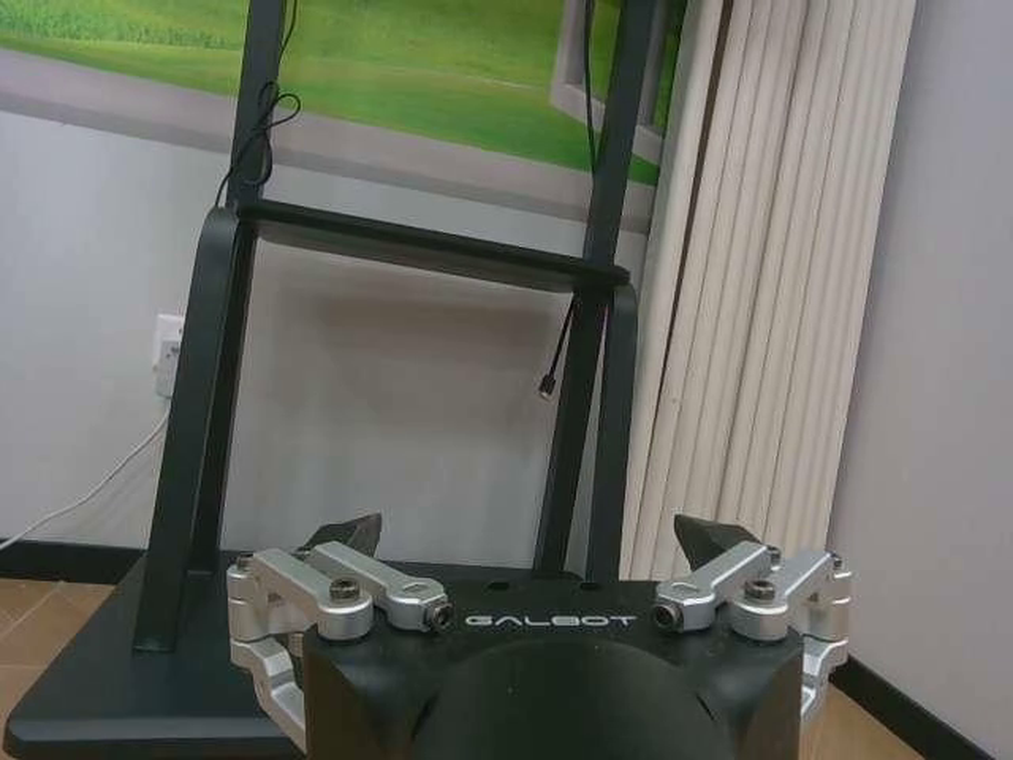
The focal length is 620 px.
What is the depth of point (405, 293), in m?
1.004
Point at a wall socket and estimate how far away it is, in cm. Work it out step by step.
Pixel: (170, 323)
Opposite edges: (159, 395), (171, 315)
Apparent size = √((171 - 159)² + (395 - 315)²) = 81 px
Actual size ≈ 12.3 cm
Depth = focal length × actual size / apparent size = 620 × 12.3 / 81 = 94.1 cm
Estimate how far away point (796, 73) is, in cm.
94.4
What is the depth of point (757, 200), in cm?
94.9
